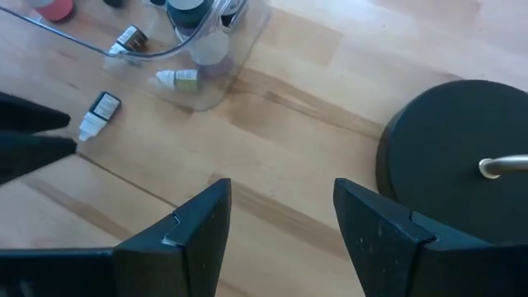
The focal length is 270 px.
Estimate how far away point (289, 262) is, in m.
0.215
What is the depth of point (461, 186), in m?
0.198
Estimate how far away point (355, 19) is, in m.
0.269
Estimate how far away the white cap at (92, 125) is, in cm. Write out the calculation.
Physical size ≈ 2.5 cm
Opposite edges: (84, 140), (97, 116)
Apparent size = √((97 − 84)² + (140 − 116)²) = 27 px
Distance = focal length × physical size ÷ apparent size = 270 × 2.5 ÷ 27 = 25.0 cm
